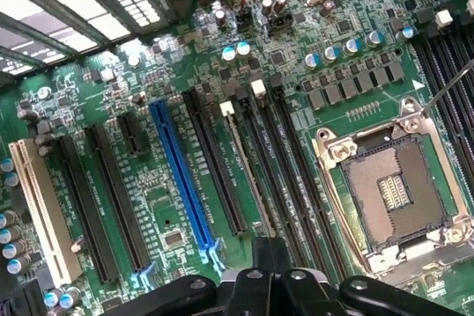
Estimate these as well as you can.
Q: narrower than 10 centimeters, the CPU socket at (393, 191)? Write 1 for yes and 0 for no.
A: 1
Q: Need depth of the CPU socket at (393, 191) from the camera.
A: approximately 21.2 centimeters
